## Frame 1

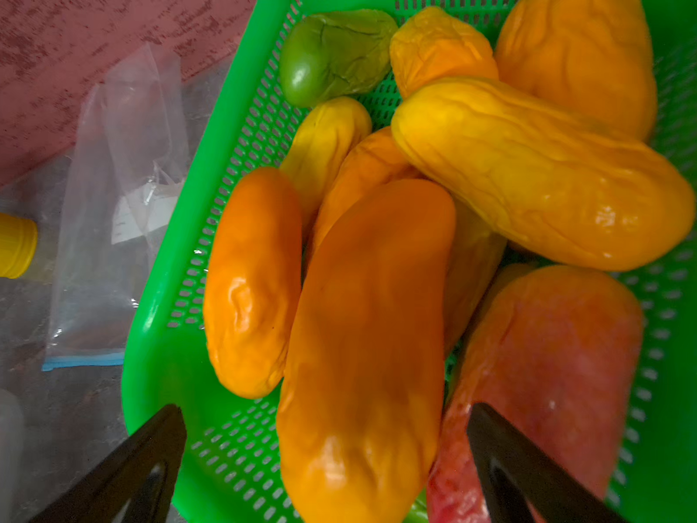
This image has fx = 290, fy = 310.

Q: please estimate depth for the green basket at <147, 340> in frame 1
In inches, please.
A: Approximately 7.2 in.
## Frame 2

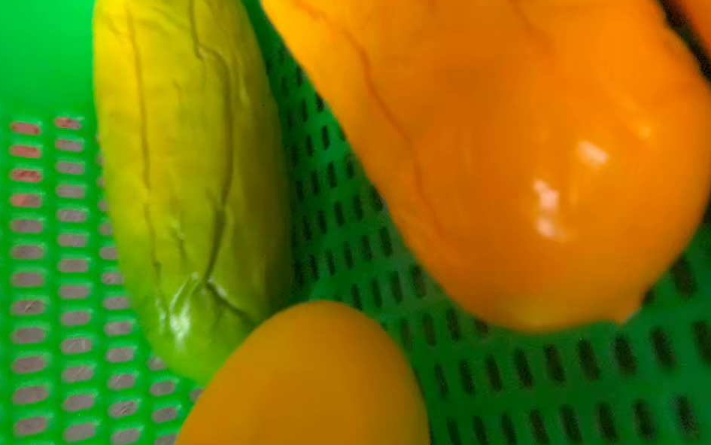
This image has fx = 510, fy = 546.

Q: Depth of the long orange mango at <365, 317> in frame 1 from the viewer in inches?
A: Approximately 4.9 in.
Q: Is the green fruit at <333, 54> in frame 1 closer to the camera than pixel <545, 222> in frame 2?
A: No.
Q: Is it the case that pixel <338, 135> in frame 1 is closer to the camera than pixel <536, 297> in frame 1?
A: No.
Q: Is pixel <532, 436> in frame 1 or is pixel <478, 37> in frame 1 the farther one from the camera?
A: Pixel <478, 37> in frame 1.
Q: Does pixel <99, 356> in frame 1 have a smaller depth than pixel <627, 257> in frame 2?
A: No.
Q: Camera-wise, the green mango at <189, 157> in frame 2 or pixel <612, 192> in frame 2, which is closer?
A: Pixel <612, 192> in frame 2.
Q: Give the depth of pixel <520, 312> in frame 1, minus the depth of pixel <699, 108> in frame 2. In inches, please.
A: 2.0 in.
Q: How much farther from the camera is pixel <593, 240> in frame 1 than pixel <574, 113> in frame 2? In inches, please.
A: 1.8 in.
